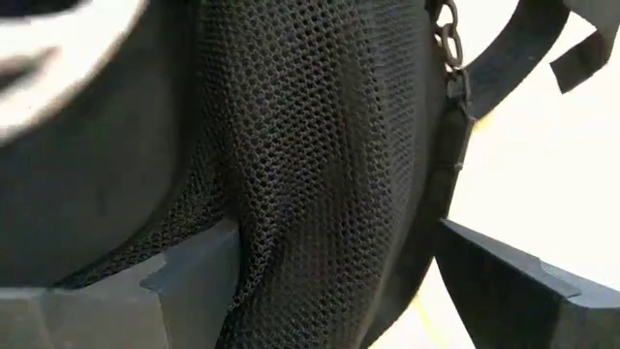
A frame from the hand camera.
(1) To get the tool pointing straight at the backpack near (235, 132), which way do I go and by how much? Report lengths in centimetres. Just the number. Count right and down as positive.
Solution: (-3.4, -3.5)
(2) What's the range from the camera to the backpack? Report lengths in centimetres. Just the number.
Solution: 9.7
